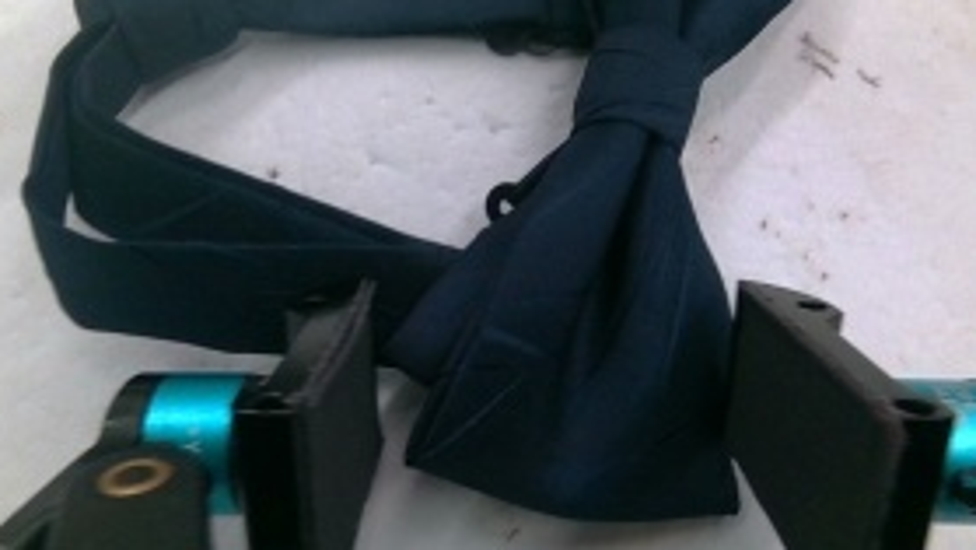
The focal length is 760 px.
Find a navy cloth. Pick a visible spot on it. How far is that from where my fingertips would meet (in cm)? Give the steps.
Where the fingertips would meet: at (544, 351), depth ≈ 11.4 cm
Navy cloth: at (557, 327), depth ≈ 8.8 cm
Forward = object depth - fingertip depth = 8.8 - 11.4 = -2.6 cm
Right of the fingertips ≈ -0.1 cm
Down from the fingertips ≈ -0.4 cm
Straight-line distance = sqrt(forward^2 + right^2 + down^2) = sqrt((-2.6)^2 + (-0.1)^2 + (-0.4)^2) = 2.6 cm
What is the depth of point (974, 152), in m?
0.131
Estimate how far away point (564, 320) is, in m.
0.088
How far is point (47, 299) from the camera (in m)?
0.111
